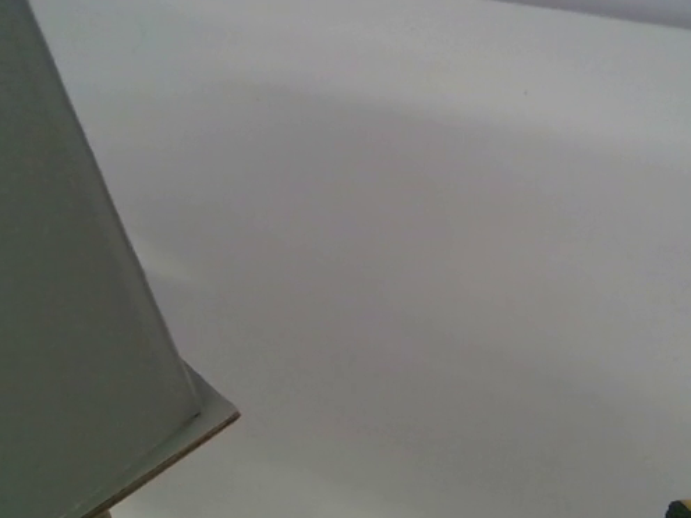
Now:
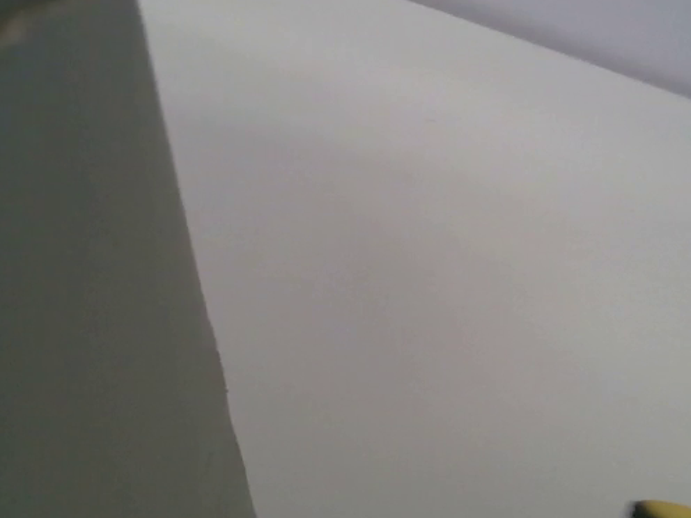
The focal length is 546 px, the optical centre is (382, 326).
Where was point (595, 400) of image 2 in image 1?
[650, 305]
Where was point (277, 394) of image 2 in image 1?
[369, 285]
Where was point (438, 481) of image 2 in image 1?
[488, 354]
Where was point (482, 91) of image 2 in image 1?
[578, 65]
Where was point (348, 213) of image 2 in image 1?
[443, 163]
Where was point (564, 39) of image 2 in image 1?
[673, 16]
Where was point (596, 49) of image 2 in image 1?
out of view
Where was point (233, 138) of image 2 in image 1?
[361, 116]
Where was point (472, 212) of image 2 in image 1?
[553, 159]
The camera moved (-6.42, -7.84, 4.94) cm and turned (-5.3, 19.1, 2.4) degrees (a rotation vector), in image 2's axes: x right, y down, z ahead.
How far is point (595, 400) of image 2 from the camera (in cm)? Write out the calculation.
In image 1: (650, 305)
Lens distortion: small
Without the rotation = (650, 305) rotated by (5.3, -19.1, -2.4) degrees = (449, 251)
Shift in y = 251 − 400 = -149 px
Pixels from centre = 251 − 326 = -75 px
Depth = (focal length × move down − pixels from centre × move ahead) / shift = (546 × (-7.84) − (-75) × 4.94) / (-149) = (-4280.64 − (-370.5)) / (-149) = -3910.14 / (-149) = 26.2 cm
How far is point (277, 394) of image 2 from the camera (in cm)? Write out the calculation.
In image 1: (369, 285)
Lens distortion: small
Without the rotation = (369, 285) rotated by (5.3, -19.1, -2.4) degrees = (174, 233)
Shift in y = 233 − 394 = -161 px
Pixels from centre = 233 − 326 = -93 px
Depth = (focal length × move down − pixels from centre × move ahead) / shift = (546 × (-7.84) − (-93) × 4.94) / (-161) = (-4280.64 − (-459.42)) / (-161) = -3821.22 / (-161) = 23.7 cm
